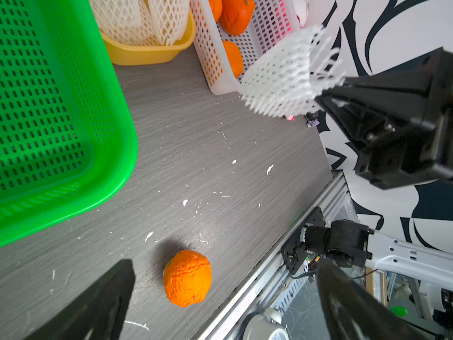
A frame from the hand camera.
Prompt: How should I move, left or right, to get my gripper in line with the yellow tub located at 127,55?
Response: left

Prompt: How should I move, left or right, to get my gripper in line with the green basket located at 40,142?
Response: left

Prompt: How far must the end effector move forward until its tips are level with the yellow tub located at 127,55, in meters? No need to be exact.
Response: around 0.25 m

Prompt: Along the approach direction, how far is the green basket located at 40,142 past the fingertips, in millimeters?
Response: around 155 mm

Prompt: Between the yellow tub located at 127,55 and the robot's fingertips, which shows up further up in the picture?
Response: the yellow tub located at 127,55

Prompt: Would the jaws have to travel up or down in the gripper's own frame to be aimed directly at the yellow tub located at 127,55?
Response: up

